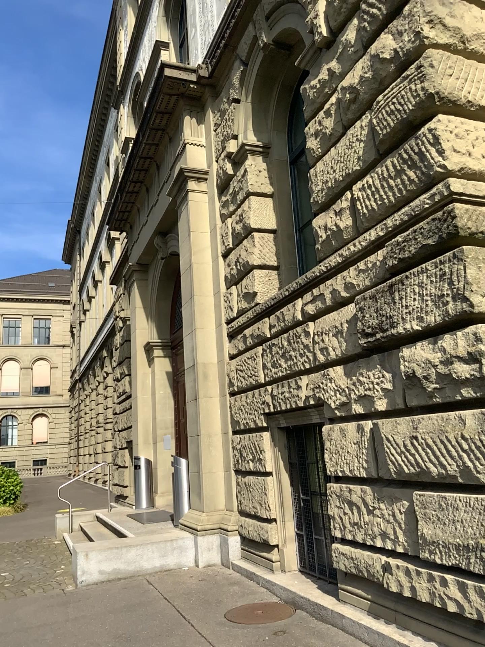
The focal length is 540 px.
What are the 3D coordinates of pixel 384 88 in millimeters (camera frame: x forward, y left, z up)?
(4281, -1130, 1807)

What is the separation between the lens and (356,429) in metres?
4.47

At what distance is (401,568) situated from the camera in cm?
385

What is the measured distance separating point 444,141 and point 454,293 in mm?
1111

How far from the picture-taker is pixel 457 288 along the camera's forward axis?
346 cm

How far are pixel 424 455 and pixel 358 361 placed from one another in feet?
3.51

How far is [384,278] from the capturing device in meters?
4.19

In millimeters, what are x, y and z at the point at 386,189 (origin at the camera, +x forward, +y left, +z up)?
(4281, -1150, 1006)

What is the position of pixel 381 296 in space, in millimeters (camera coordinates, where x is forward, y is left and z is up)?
(4164, -1080, 161)

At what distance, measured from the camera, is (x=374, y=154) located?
4469mm

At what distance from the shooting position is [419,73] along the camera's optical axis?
3.98m

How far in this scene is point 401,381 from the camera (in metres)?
3.96

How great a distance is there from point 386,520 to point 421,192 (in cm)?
243

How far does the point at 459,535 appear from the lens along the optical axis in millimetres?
3285

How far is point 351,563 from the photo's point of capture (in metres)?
4.44
